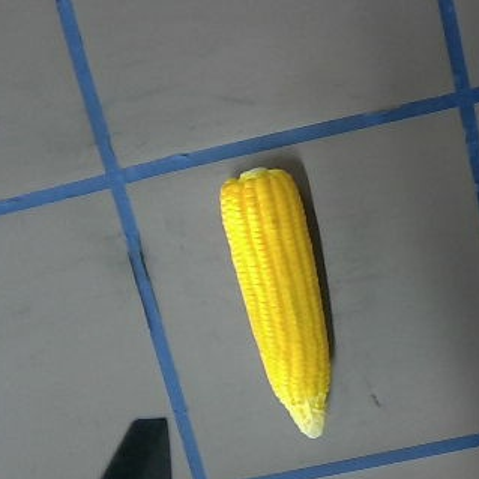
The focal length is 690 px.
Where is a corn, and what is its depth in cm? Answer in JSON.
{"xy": [263, 213], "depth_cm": 42.4}
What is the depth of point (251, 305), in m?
0.442
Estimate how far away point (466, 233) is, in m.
0.467
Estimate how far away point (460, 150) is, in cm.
45.9
